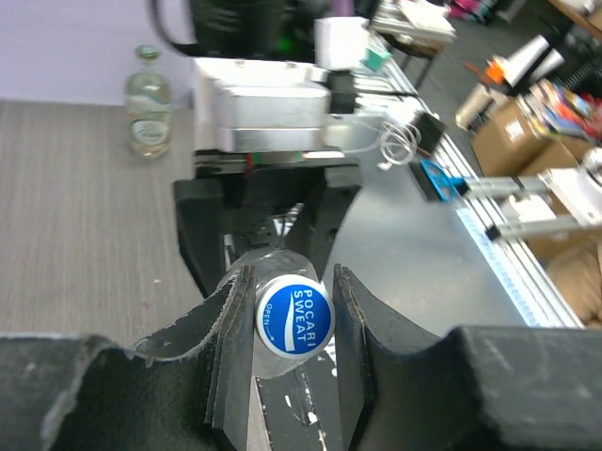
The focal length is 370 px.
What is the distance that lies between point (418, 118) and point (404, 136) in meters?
0.077

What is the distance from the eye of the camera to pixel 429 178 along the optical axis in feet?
2.475

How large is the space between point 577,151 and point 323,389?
8.194 feet

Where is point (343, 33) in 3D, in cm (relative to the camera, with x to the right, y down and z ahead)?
(1.6, -7.5, 14.1)

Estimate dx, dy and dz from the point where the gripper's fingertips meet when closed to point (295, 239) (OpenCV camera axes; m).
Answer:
(-0.001, -0.010, 0.098)

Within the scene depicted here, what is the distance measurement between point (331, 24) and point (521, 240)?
74.9 centimetres

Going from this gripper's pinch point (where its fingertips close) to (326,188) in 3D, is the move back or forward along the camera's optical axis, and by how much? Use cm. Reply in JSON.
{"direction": "forward", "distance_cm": 4.6}

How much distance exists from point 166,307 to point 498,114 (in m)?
2.507

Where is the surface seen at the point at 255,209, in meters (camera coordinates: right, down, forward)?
(-0.029, -0.011, 0.229)

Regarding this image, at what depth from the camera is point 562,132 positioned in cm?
201.8

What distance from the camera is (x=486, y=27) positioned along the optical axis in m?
4.192

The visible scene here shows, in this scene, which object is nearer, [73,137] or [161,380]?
[161,380]

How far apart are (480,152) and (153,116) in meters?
2.381

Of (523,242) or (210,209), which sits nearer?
(210,209)

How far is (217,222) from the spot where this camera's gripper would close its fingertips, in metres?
0.063

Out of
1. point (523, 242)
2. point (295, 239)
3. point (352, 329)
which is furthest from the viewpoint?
point (523, 242)

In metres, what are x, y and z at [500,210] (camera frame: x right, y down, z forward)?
(0.423, -0.035, 0.780)

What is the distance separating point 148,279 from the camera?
1.544 ft

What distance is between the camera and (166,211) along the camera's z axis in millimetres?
539

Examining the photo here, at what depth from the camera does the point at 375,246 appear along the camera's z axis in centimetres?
61.5

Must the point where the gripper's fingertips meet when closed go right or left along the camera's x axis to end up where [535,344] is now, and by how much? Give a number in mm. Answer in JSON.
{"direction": "right", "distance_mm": 25}

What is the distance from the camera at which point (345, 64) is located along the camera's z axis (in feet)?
0.469

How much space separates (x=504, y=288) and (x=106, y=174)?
68.3cm

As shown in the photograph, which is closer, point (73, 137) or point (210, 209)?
point (210, 209)

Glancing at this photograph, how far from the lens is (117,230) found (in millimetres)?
498

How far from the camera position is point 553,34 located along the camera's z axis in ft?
9.361

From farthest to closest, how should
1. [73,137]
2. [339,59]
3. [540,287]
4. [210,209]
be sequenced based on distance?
1. [540,287]
2. [73,137]
3. [210,209]
4. [339,59]
